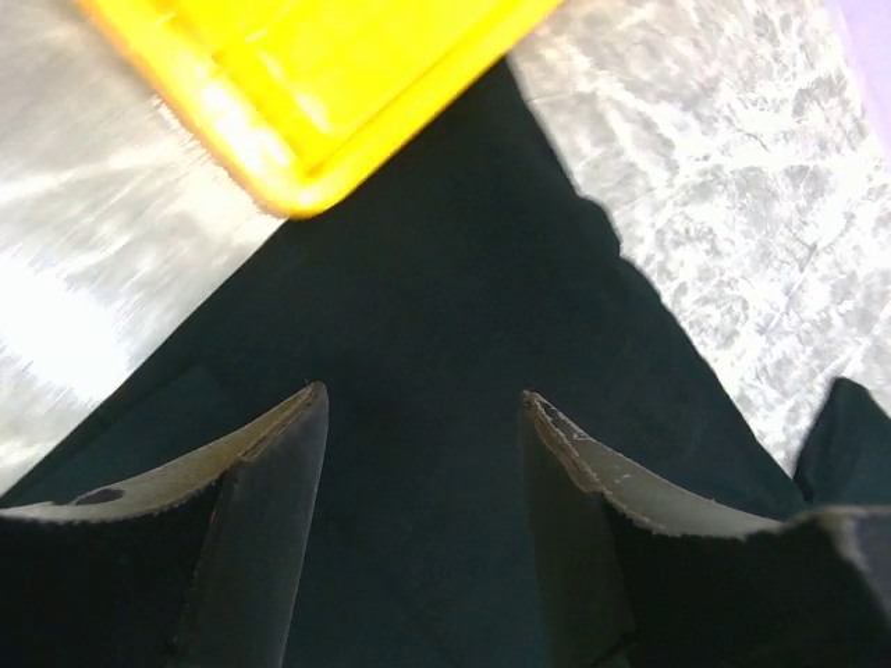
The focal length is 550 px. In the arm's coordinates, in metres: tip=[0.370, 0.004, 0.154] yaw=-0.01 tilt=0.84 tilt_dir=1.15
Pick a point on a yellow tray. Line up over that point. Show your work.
Yellow tray: at (304, 91)
Spot straight below the gripper: (324, 339)
Gap right in the image ~ -0.008 m
Gap up in the image ~ 0.118 m
Image right, in the arm's axes = (cos(yaw), sin(yaw)) = (cos(-0.01), sin(-0.01)) = (1.000, -0.010)
Image up, in the arm's axes = (-sin(yaw), cos(yaw)) = (0.010, 1.000)
Move = gap right * image right + gap up * image up = -0.008 * (1.000, -0.010) + 0.118 * (0.010, 1.000) = (-0.007, 0.118) m
Goal = tip + move = (0.370, 0.004) + (-0.007, 0.118) = (0.363, 0.122) m
Distance to move = sqrt((-0.007)**2 + 0.118**2) = 0.118 m
Lined up already (within 0.02 m)? 0.118 >= 0.02, so no
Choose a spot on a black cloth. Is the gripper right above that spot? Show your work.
Black cloth: at (465, 284)
Spot straight below the gripper: (324, 339)
Gap right in the image ~ 0.076 m
Gap up in the image ~ 0.027 m
Image right, in the arm's axes = (cos(yaw), sin(yaw)) = (cos(-0.01), sin(-0.01)) = (1.000, -0.010)
Image up, in the arm's axes = (-sin(yaw), cos(yaw)) = (0.010, 1.000)
Move = gap right * image right + gap up * image up = 0.076 * (1.000, -0.010) + 0.027 * (0.010, 1.000) = (0.076, 0.026) m
Goal = tip + move = (0.370, 0.004) + (0.076, 0.026) = (0.446, 0.030) m
Distance to move = sqrt(0.076**2 + 0.026**2) = 0.080 m
Lined up (within 0.02 m)? 0.080 >= 0.02, so no
